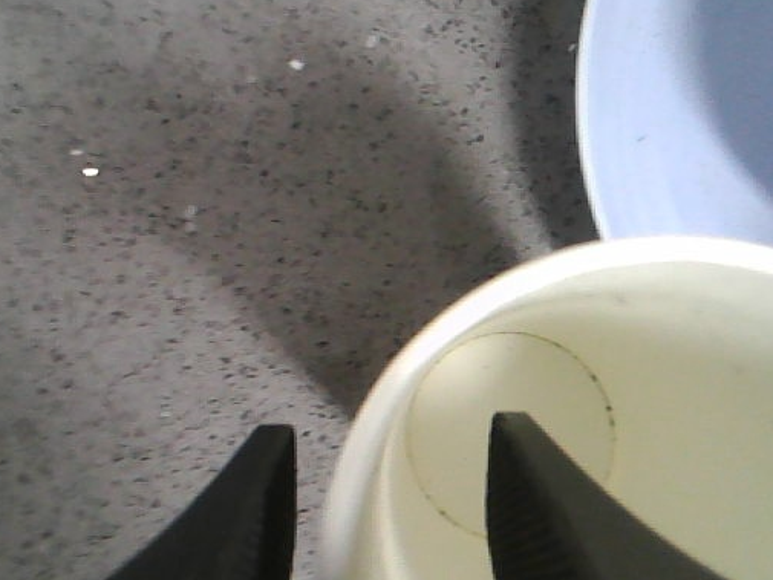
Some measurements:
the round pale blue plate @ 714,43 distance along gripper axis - 11.5cm.
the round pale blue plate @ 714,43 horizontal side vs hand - Right.
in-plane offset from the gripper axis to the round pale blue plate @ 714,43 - 9.1cm to the right; 5.5cm up.
